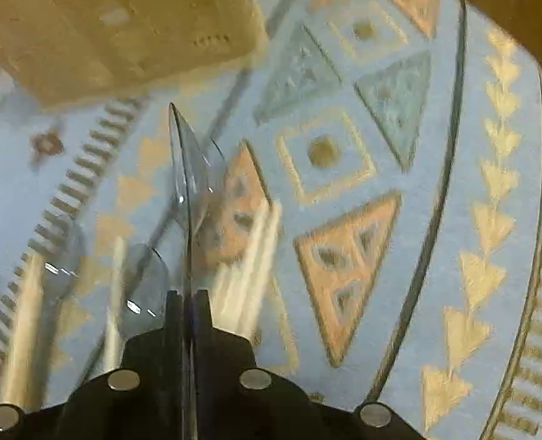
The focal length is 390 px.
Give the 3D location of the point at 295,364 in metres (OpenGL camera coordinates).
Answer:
(0.013, -0.065, -0.165)

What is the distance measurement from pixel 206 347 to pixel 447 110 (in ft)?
0.609

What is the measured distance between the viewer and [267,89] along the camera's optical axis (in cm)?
22.7

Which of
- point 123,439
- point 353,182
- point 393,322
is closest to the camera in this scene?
point 123,439

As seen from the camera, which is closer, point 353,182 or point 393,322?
point 393,322

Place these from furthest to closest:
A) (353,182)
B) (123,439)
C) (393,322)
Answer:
(353,182), (393,322), (123,439)

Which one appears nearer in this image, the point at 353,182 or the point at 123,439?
the point at 123,439

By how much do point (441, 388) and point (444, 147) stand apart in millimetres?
120

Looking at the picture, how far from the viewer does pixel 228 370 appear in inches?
3.32

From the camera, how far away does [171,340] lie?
0.094 meters

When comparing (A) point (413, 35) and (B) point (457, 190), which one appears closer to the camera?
(B) point (457, 190)

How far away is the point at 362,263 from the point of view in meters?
0.177

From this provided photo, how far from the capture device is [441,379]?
150mm

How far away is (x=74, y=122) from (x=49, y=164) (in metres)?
0.038

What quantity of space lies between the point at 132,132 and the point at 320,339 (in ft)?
0.564

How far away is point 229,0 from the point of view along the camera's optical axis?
0.192 meters

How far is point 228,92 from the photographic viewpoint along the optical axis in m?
0.232

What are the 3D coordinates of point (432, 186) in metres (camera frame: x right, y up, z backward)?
(0.084, 0.016, -0.185)

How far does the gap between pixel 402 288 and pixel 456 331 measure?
34 mm

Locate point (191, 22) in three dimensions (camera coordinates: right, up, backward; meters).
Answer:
(-0.042, 0.117, -0.202)

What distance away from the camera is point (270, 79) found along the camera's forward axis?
23.0 cm

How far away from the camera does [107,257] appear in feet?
0.665
